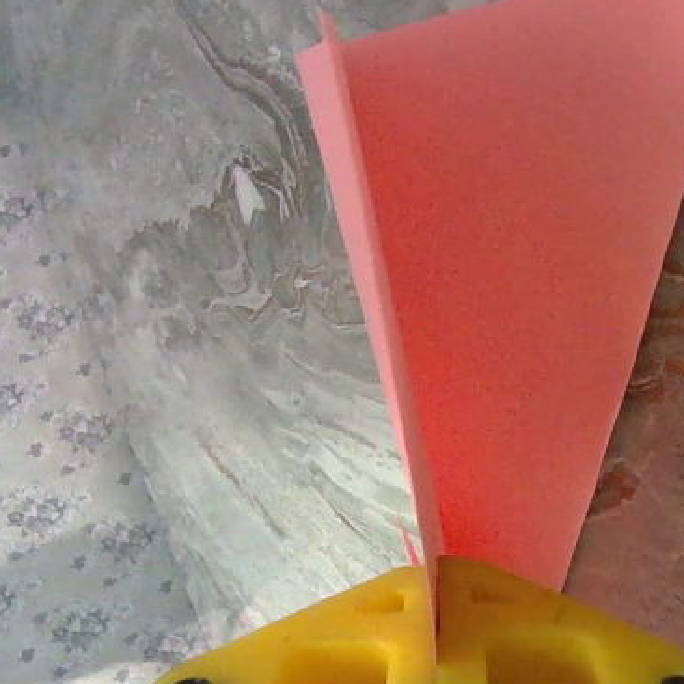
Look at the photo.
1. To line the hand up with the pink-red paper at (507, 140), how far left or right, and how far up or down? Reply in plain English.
Go 1.0 centimeters right and 5.1 centimeters up.
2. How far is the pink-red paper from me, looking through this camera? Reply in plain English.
The depth is 10.5 centimeters.
